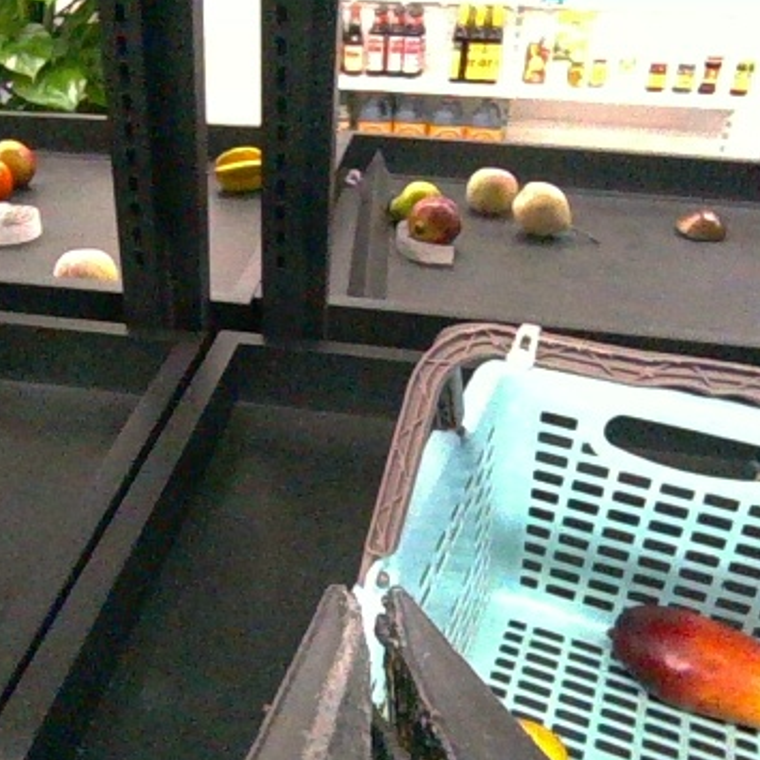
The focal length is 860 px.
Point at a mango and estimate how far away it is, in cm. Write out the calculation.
Pixel: (696, 662)
Endpoints: (693, 711), (728, 626)
Size in pixels = √((728 − 693)² + (711 − 626)²) = 92 px
Real size ≈ 6.0 cm
Depth = focal length × real size / size in pixels = 860 × 6.0 / 92 = 56.1 cm
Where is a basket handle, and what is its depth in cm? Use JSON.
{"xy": [467, 345], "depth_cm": 39.4}
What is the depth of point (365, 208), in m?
1.439
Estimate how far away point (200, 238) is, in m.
0.866
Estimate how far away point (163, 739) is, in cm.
54.4
